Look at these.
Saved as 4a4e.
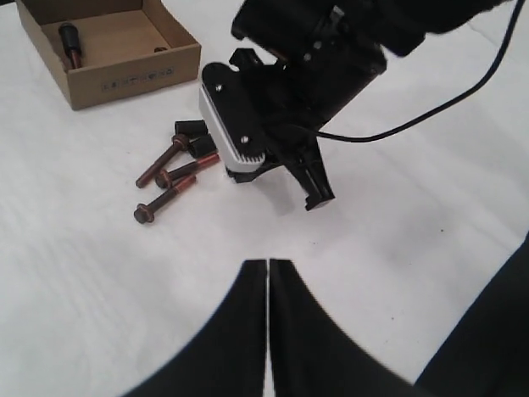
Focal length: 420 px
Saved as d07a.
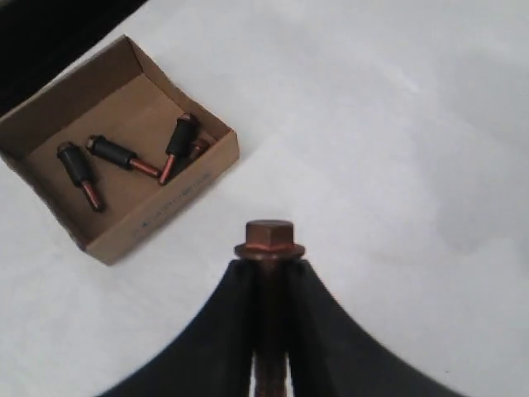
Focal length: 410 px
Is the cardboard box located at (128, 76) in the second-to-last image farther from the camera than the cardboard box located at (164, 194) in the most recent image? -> yes
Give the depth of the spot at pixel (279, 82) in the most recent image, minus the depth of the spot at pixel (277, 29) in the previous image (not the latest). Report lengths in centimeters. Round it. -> 14 cm
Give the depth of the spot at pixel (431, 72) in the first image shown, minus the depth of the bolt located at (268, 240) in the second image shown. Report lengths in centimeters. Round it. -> 51 cm
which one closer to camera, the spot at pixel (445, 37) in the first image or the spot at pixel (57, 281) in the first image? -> the spot at pixel (57, 281) in the first image
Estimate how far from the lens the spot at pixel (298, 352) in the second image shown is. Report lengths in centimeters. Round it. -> approximately 9 cm
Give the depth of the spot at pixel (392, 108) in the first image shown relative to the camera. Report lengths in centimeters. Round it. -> approximately 55 cm
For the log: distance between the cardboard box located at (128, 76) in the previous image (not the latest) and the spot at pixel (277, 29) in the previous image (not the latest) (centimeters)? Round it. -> approximately 23 cm
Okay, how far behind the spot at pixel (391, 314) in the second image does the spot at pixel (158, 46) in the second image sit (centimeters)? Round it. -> approximately 8 cm
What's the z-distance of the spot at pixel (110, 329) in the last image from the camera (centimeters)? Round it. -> approximately 32 cm
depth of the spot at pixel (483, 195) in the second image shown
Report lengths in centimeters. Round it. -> approximately 36 cm
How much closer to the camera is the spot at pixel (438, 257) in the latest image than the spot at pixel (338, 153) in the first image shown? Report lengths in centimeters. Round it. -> 14 cm
